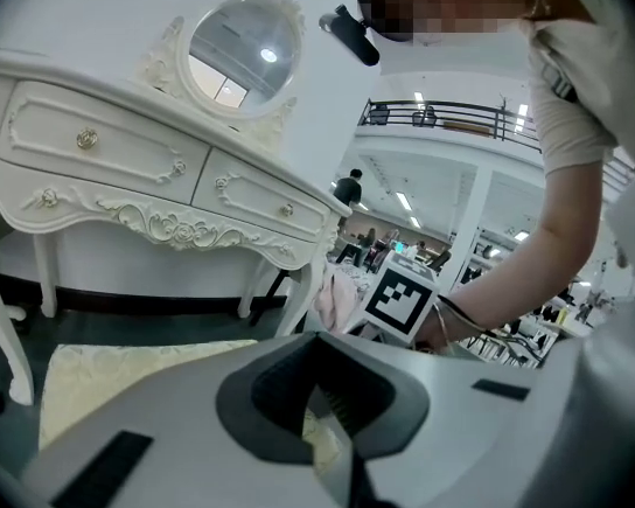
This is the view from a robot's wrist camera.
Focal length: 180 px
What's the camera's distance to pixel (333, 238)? 62.9 cm
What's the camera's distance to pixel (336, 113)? 85.0 cm
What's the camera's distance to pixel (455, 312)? 16.9 cm
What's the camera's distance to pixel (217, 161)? 27.9 cm
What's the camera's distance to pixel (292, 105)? 65.2 cm
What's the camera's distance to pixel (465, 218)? 187.8 cm
